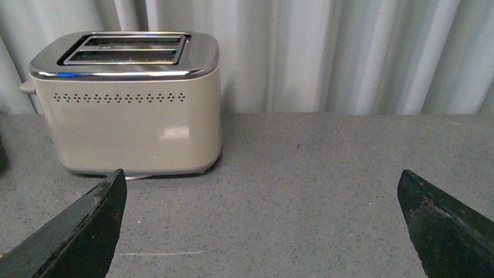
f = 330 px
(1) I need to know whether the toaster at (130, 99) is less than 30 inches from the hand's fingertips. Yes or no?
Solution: yes
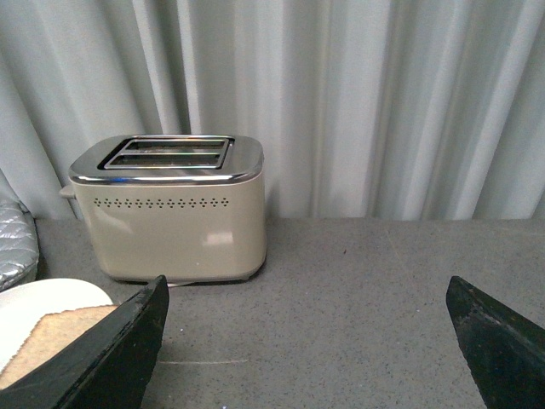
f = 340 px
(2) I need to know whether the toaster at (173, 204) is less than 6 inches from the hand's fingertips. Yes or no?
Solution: no
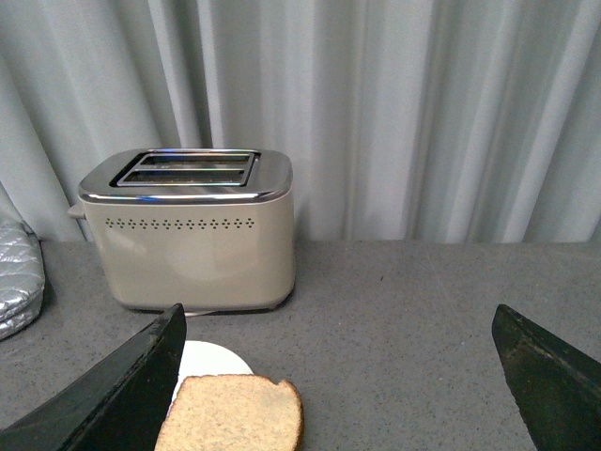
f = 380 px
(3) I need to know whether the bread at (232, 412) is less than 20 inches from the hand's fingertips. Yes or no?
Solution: yes
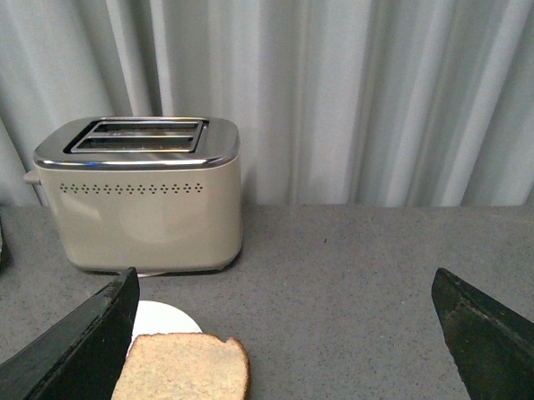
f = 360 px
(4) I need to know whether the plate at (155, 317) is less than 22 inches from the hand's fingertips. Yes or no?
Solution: yes
